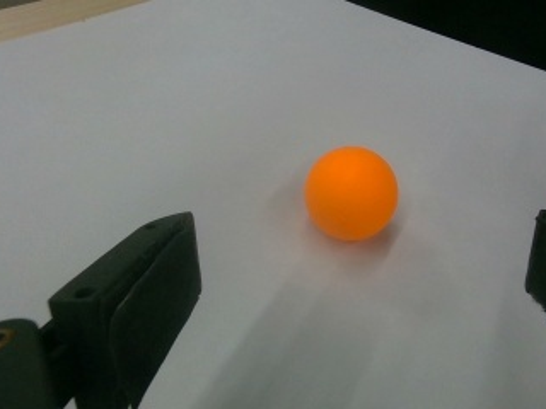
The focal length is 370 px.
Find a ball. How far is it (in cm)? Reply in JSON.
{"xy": [352, 195], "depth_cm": 14.4}
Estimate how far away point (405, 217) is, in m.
0.18
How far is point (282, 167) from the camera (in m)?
0.20
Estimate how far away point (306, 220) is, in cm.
17.3
